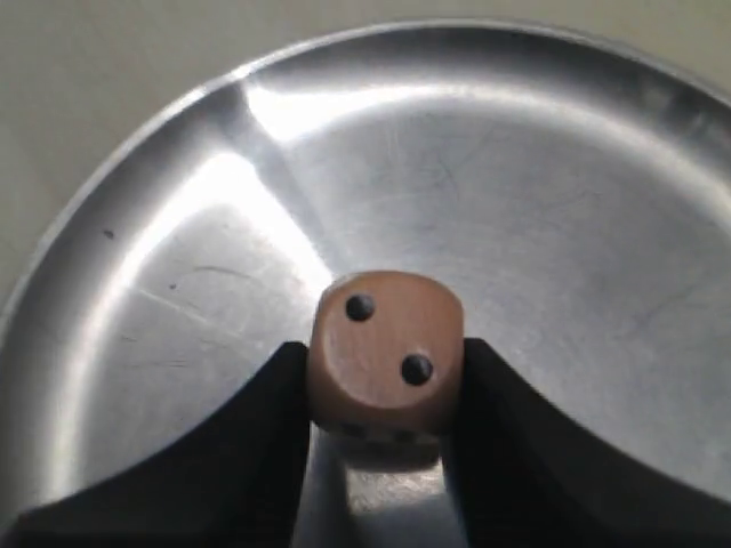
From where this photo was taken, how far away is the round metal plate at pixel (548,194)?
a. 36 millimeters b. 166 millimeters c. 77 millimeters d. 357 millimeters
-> b
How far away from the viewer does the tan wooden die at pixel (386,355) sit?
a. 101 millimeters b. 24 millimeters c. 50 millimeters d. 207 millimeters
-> a
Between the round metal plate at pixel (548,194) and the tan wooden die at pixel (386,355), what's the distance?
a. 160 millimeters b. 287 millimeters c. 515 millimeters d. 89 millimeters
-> d
